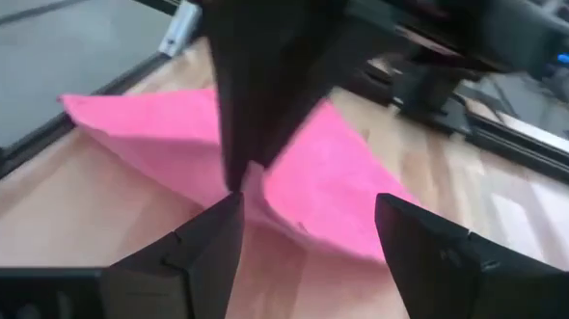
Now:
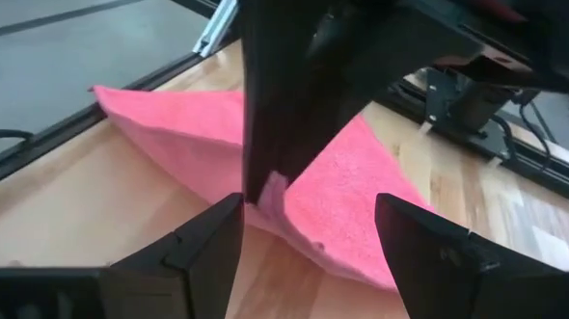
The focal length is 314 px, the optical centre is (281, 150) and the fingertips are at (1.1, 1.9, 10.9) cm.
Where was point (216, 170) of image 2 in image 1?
[195, 167]
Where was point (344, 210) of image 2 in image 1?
[322, 193]
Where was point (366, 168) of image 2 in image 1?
[338, 151]
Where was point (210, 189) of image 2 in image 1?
[192, 187]
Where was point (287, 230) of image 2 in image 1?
[270, 216]
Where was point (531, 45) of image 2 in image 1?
[460, 35]
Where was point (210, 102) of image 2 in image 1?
[183, 101]
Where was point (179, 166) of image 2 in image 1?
[158, 167]
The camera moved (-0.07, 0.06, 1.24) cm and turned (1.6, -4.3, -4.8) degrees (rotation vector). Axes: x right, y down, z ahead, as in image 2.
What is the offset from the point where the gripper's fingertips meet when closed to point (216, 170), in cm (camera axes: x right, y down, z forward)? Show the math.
In image 1: (195, 167)
Lens distortion: small
With the camera's turn undone = (195, 167) rotated by (-1.6, 4.3, 4.8) degrees = (218, 169)
Disparity in x = 218 - 216 = 2 px, too small to triangulate
Depth ≈ 24.7 cm
Right of the camera = (x - centre x) * depth / focal length = (216 - 281) * 24.7 / 314 = -5.1 cm
Down from the camera = (y - centre y) * depth / focal length = (170 - 150) * 24.7 / 314 = 1.6 cm
Offset = (right, down, depth) - fingertips = (-5.1, 1.6, 24.7) - (1.1, 1.9, 10.9) = (-6.2, -0.3, 13.8) cm
If I closed now, would that point be between the fingertips? no
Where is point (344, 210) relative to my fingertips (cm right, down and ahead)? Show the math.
In image 1: (322, 193)
Lens distortion: small
With the camera's turn undone = (322, 193) rotated by (-1.6, 4.3, 4.8) degrees = (342, 207)
Disparity in y = 207 - 210 = -3 px, too small to triangulate
Depth ≈ 27.0 cm
Right of the camera = (x - centre x) * depth / focal length = (344 - 281) * 27.0 / 314 = 5.4 cm
Down from the camera = (y - centre y) * depth / focal length = (210 - 150) * 27.0 / 314 = 5.2 cm
Offset = (right, down, depth) - fingertips = (5.4, 5.2, 27.0) - (1.1, 1.9, 10.9) = (4.3, 3.3, 16.1) cm
If I closed now, would that point be between the fingertips? no
